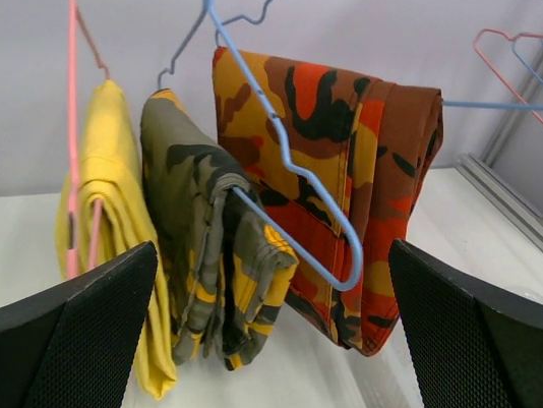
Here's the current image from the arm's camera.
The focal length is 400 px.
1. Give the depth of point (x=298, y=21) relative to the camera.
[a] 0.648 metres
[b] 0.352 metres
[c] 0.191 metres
a
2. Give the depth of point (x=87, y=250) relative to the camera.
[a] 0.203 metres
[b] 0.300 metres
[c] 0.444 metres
b
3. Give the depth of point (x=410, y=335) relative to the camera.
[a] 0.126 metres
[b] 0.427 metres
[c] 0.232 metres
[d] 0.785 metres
a
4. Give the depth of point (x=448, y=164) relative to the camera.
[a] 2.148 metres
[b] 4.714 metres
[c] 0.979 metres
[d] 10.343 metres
c
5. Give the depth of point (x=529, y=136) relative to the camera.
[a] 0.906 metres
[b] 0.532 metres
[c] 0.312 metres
a
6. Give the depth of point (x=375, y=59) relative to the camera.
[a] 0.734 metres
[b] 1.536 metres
a
